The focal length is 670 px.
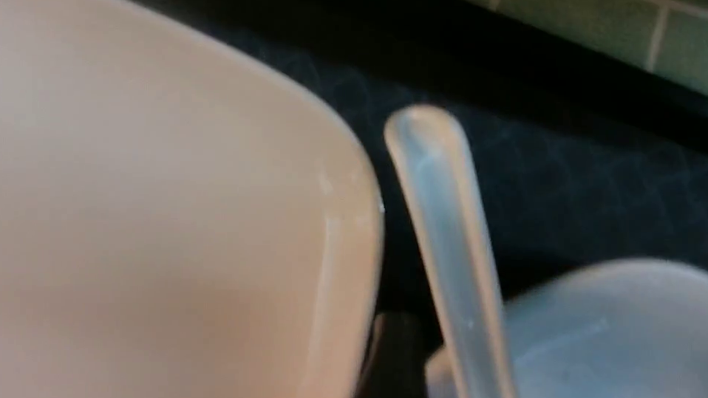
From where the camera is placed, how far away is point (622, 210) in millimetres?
189

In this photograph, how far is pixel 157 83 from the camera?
0.532ft

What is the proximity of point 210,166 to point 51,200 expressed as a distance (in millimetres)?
40

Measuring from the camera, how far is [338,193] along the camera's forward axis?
0.17 meters

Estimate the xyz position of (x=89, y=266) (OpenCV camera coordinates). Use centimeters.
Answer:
(-6.7, 1.7, 17.0)

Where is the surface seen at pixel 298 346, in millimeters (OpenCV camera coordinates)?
(-15, 39, 178)

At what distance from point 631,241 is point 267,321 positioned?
0.10 m

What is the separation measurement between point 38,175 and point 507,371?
0.13 meters

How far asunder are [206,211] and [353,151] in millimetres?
39

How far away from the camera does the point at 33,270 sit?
170 millimetres

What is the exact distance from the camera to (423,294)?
0.18m

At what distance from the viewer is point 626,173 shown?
0.618ft

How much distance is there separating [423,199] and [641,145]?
2.62 inches

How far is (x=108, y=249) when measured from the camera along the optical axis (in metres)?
0.17

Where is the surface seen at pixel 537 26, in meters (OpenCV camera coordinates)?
(0.051, -0.048, 0.187)

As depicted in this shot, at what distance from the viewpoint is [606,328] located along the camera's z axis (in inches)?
6.95

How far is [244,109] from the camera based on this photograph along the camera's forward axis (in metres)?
0.17

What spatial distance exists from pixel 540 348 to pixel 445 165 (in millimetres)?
54
